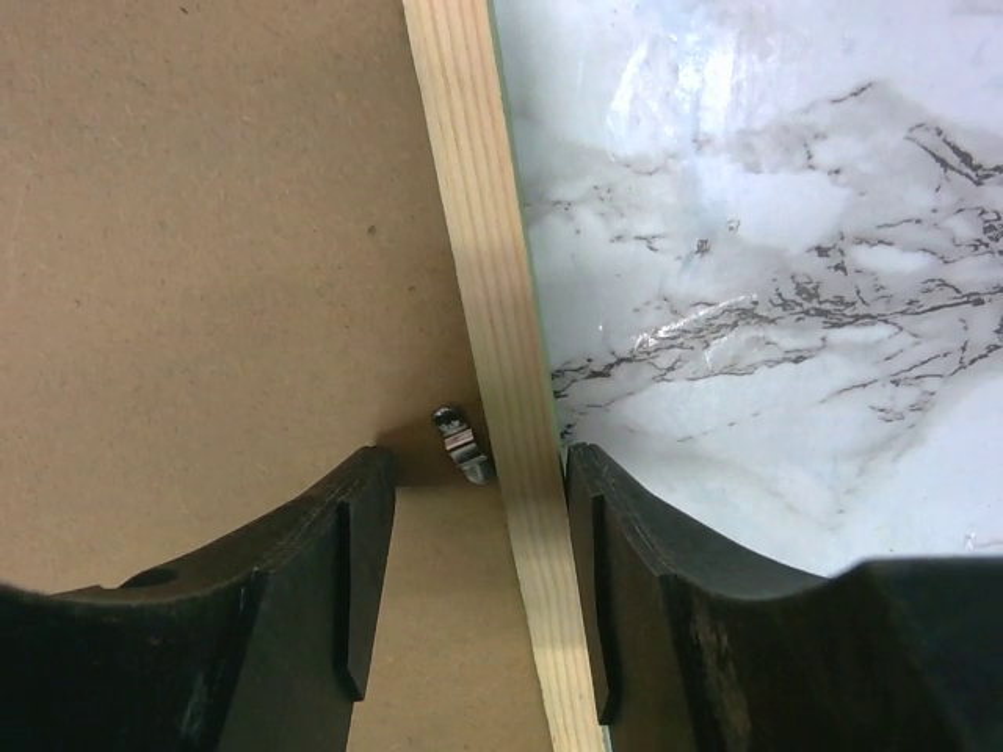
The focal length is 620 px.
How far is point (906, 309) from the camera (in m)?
0.144
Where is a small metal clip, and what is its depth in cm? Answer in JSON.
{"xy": [464, 450], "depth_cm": 15.0}
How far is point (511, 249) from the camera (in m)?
0.126
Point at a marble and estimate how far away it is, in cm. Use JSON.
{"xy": [760, 180], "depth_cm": 13.5}
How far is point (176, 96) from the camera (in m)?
0.127
